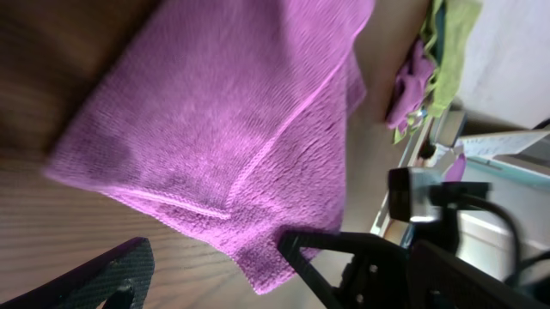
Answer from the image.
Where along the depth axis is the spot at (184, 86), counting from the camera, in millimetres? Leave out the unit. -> 131
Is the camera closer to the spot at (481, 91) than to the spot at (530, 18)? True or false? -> False.
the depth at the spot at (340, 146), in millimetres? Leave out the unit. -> 182
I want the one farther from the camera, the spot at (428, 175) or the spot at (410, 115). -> spot at (410, 115)
